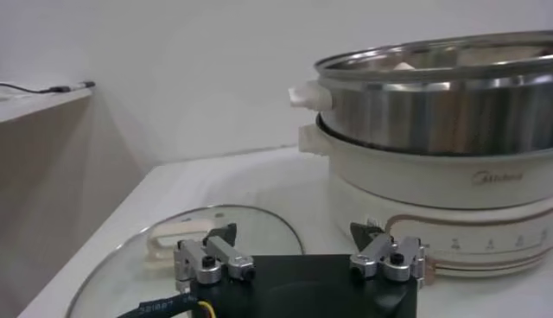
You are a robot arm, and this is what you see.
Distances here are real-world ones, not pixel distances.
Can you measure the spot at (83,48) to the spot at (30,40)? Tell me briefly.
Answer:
Somewhere around 0.107 metres.
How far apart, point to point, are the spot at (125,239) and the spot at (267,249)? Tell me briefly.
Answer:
Roughly 0.231 metres.
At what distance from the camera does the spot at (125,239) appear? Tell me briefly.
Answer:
About 0.437 metres.
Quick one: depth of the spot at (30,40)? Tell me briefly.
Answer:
Roughly 0.596 metres.
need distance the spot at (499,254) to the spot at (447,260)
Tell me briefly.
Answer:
The distance is about 0.047 metres.
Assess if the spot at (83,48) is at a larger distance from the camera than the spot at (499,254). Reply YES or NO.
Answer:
YES
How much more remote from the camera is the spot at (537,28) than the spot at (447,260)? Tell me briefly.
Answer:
Roughly 0.319 metres.
